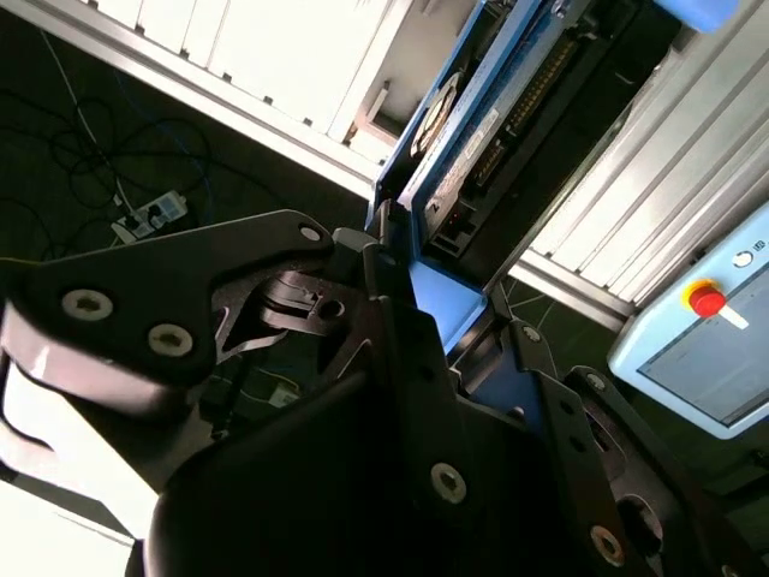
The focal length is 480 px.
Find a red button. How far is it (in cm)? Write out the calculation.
Position in the image: (705, 299)
Edge pixels: (695, 290), (718, 312)
Span in the image = sqrt((718 - 695)^2 + (312 - 290)^2) = 32 px
Real span: about 3.1 cm
Depth = focal length * real span / span in the image = 480 * 3.1 / 32 = 46.5 cm
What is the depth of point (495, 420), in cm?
9.3
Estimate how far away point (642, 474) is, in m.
0.103
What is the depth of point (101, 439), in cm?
6.5
